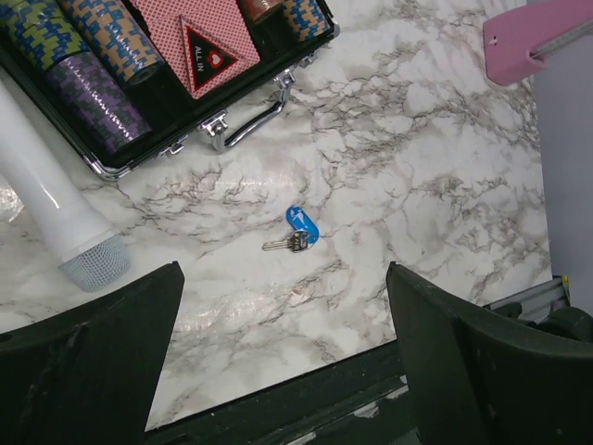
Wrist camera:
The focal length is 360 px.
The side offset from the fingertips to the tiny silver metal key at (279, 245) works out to 0.6 in to the left.
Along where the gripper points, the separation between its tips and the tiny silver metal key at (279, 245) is 6.0 in.
